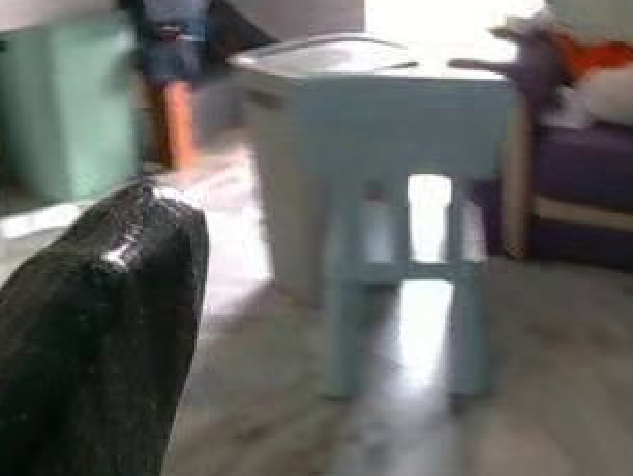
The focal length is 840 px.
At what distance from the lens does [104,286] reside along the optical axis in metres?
0.076

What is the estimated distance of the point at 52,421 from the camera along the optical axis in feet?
0.230

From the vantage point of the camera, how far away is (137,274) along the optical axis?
8.0cm

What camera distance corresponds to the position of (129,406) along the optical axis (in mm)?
74

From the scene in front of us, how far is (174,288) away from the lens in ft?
0.296

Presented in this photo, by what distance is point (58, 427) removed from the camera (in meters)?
0.070

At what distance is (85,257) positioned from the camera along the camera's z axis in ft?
0.273

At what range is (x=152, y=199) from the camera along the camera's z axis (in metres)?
0.102

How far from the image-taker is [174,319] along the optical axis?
9.0cm
